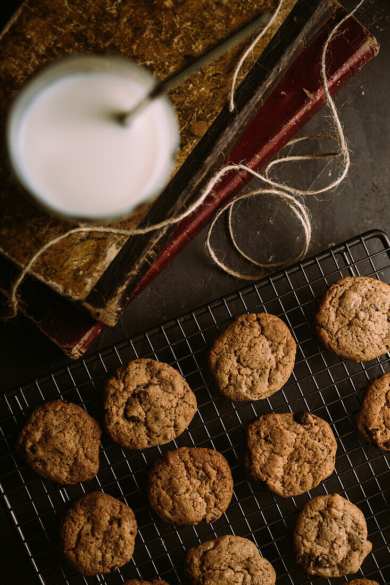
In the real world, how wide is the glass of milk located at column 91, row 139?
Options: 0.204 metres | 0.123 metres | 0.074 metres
0.074 metres
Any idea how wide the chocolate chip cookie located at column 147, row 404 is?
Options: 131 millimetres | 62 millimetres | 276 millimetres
62 millimetres
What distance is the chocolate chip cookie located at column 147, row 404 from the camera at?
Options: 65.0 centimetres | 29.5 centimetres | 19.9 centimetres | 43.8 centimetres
43.8 centimetres
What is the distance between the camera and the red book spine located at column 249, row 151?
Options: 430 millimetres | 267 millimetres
430 millimetres
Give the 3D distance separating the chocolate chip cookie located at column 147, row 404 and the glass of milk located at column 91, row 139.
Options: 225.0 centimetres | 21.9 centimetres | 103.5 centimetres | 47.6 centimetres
21.9 centimetres
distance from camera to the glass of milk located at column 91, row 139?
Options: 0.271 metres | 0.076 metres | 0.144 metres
0.271 metres
